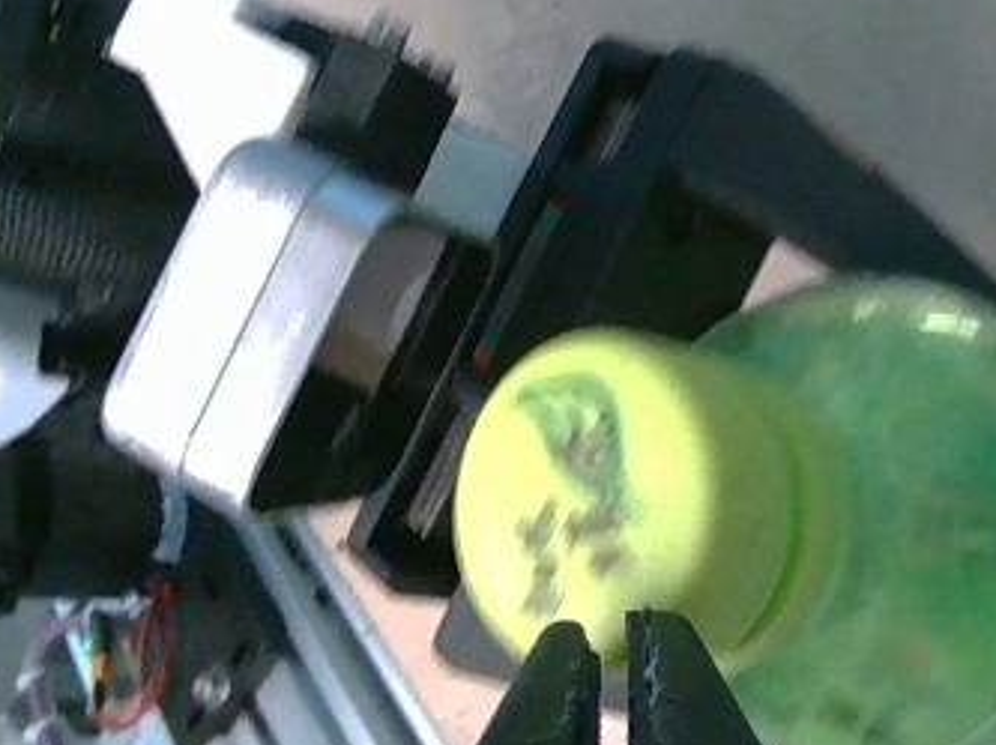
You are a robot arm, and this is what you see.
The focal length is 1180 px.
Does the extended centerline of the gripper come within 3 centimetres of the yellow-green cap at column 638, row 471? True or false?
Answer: true
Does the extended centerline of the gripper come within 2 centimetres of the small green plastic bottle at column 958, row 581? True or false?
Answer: false
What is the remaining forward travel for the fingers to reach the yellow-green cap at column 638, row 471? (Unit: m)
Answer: 0.010 metres
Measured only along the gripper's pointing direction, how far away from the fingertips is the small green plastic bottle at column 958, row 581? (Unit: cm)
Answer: 2.1 centimetres
